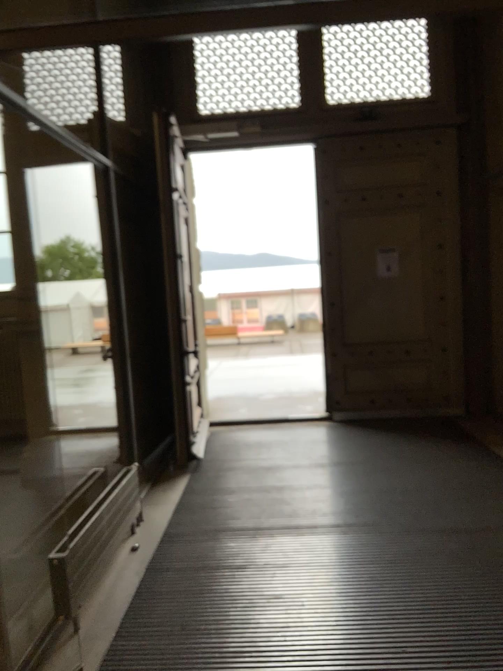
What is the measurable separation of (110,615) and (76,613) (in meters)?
0.17

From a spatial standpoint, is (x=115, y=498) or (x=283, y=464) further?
(x=283, y=464)

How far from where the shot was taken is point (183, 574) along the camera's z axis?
292cm

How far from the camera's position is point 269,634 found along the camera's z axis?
2.38 m

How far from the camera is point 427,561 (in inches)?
114

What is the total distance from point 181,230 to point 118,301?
0.75 metres

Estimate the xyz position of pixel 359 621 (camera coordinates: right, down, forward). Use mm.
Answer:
(458, 1238, 2436)

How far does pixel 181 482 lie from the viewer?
4.26 meters

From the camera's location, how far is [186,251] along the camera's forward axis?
4.55 metres

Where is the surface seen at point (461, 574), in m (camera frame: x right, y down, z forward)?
(1.02, 1.17, 2.76)

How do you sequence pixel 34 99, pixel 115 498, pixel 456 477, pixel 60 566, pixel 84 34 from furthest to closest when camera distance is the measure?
pixel 34 99 > pixel 456 477 > pixel 115 498 > pixel 60 566 > pixel 84 34

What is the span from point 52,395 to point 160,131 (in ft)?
7.48

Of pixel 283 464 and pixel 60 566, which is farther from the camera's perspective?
pixel 283 464

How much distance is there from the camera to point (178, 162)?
4.45 meters

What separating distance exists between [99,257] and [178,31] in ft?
9.75

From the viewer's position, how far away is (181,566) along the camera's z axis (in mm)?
3000

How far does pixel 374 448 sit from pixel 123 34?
3865 millimetres

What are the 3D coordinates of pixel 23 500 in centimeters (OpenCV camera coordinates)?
(-163, 119, 404)

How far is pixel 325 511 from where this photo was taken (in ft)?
11.8

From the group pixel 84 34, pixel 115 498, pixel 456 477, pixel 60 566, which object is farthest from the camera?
pixel 456 477

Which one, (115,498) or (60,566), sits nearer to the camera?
(60,566)

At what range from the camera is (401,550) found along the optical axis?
3.03m

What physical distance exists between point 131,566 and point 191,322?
2142 mm
